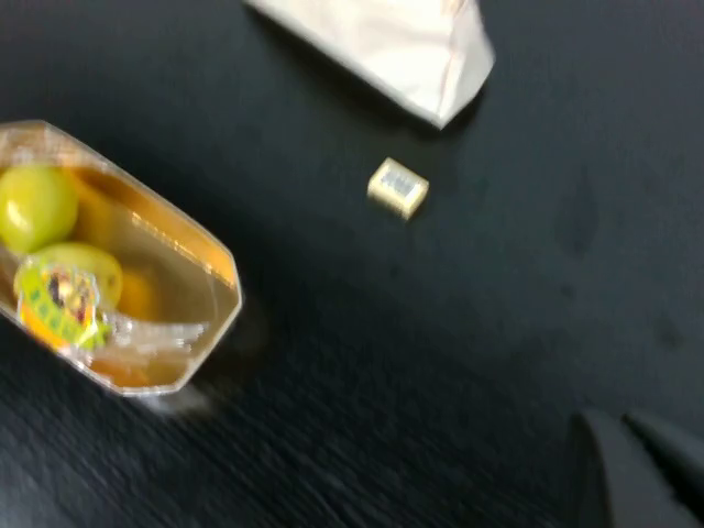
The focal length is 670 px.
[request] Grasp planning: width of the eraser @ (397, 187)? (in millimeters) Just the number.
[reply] 37
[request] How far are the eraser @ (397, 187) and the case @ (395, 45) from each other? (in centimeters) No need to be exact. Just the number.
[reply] 10
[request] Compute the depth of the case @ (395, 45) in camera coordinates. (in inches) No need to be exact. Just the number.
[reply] 18
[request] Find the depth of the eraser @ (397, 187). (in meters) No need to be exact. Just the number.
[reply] 0.44
